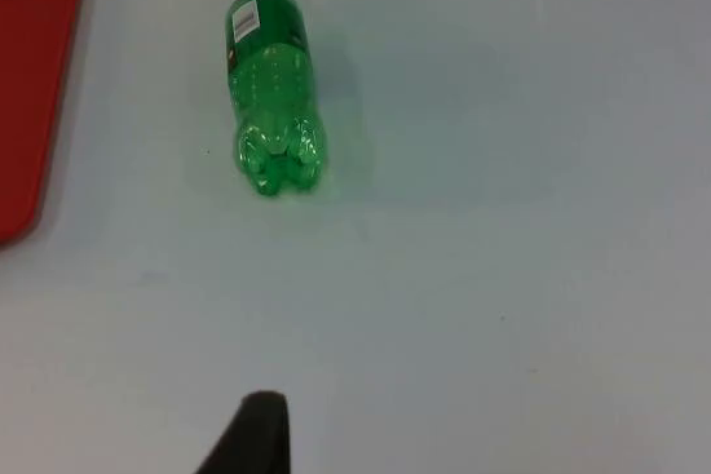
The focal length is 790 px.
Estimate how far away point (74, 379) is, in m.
0.457
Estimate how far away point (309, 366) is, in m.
0.449
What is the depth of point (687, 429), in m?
0.405
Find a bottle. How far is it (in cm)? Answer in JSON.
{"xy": [281, 137], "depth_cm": 50.8}
